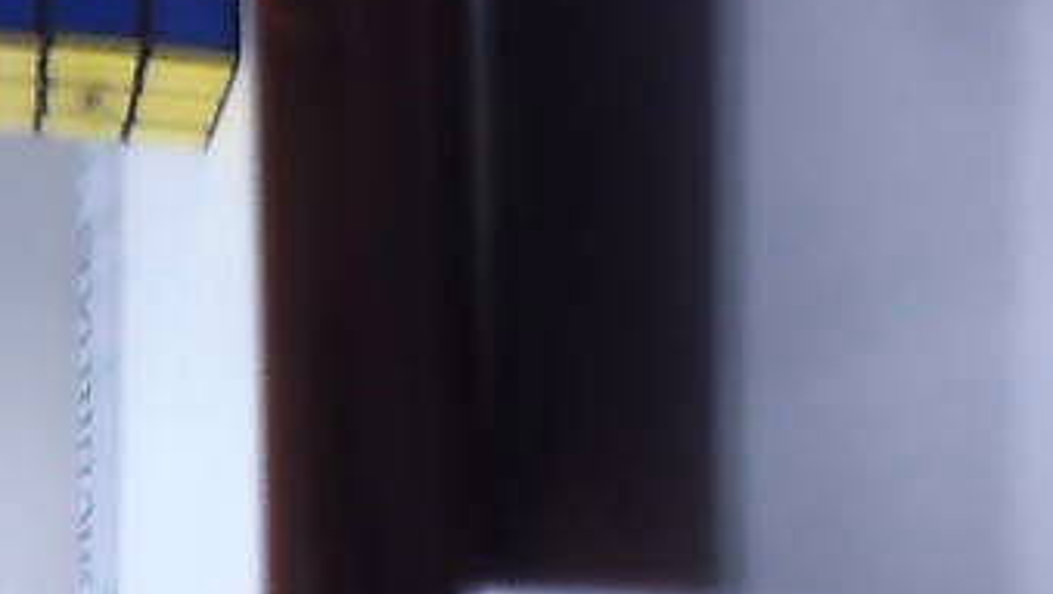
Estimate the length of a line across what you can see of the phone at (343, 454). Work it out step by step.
True size ≈ 1.0 cm
Edge pixels: (265, 454), (467, 454)
Size in pixels = 467 - 265 = 202 px
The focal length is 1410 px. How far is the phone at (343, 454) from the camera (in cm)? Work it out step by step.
Distance from the camera = focal length * true size / size in pixels = 1410 * 1.0 / 202 = 7.0 cm
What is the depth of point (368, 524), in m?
0.071
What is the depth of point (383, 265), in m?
0.072
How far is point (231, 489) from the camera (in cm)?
31.1
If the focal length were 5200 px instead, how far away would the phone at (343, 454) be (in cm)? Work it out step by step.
Distance from the camera = focal length * true size / size in pixels = 5200 * 1.0 / 202 = 25.7 cm
